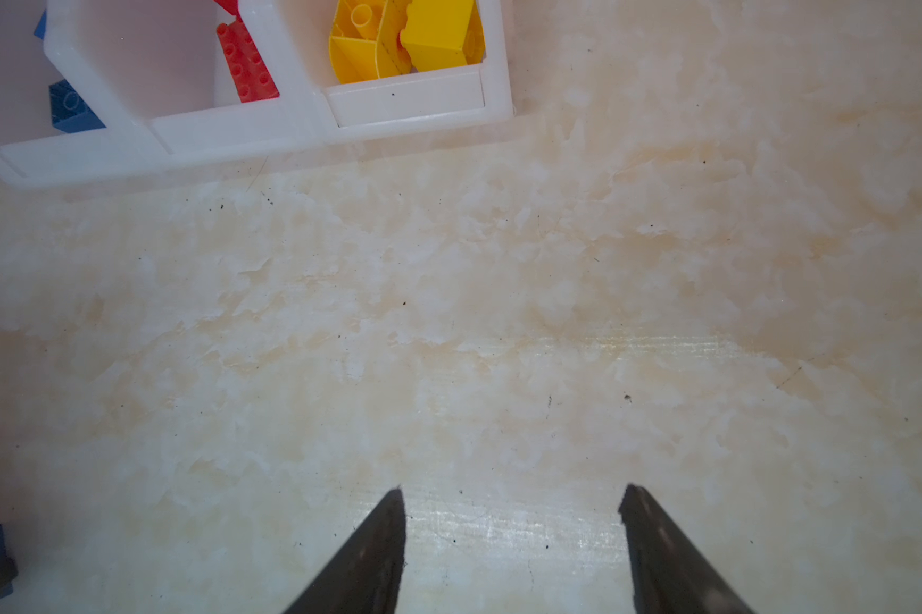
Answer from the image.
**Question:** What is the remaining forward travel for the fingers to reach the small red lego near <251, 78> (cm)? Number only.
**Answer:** 22.1

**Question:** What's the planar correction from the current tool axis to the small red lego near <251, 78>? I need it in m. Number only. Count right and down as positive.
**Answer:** -0.174, -0.107

